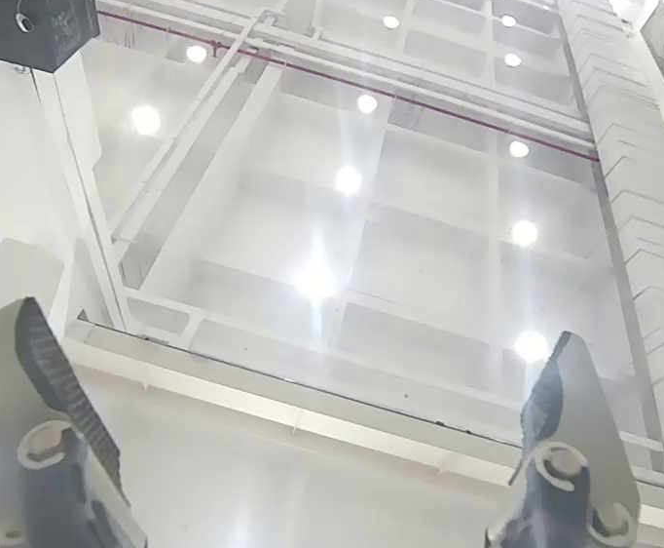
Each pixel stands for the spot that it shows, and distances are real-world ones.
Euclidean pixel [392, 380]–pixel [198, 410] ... 1.21 m.
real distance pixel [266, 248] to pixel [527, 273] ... 2.12 m.
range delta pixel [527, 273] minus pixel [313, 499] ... 1.16 m.
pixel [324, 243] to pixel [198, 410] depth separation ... 0.86 m.
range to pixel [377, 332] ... 3.27 m.
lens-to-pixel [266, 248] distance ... 3.56 m.
